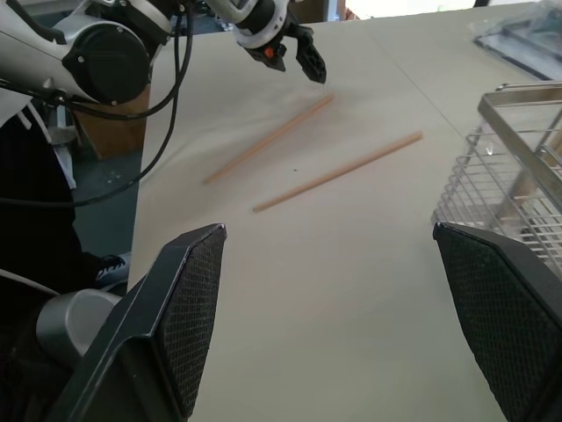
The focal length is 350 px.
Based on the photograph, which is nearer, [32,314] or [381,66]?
[32,314]

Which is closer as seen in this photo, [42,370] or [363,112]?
[42,370]

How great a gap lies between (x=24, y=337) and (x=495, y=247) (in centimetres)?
43.3

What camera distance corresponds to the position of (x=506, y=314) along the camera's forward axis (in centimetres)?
6.7

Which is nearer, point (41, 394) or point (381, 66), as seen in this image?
point (41, 394)

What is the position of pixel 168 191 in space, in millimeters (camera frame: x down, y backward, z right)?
(-22, -381, -120)

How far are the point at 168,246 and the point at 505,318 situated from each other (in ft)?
0.23

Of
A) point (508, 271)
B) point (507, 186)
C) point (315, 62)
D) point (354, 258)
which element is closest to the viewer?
point (508, 271)

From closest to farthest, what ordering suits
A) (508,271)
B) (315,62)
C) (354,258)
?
(508,271), (354,258), (315,62)

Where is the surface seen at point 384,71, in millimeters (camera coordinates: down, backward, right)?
(-220, -545, 169)

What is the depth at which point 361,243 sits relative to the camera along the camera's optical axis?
0.32 meters

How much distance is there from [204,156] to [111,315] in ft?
1.21

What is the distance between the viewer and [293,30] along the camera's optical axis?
0.43 metres

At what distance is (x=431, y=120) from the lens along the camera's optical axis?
1.489 feet

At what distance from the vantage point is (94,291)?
419 mm

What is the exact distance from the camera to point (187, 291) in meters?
0.07

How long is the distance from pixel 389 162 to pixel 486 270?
34.5 centimetres

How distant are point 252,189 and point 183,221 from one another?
0.261 ft

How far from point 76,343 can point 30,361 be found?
45 mm

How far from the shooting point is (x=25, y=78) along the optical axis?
0.27m

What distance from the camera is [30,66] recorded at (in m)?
0.26

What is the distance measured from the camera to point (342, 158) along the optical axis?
0.41 metres

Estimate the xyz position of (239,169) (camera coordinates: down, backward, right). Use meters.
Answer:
(-0.048, -0.400, -0.043)
